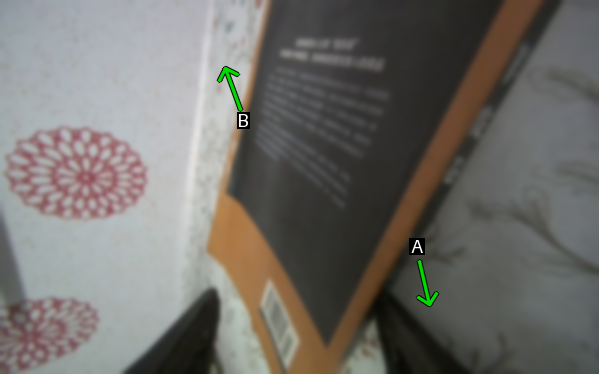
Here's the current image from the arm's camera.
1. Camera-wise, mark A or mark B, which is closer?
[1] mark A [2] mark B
1
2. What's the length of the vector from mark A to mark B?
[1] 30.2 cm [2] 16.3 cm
1
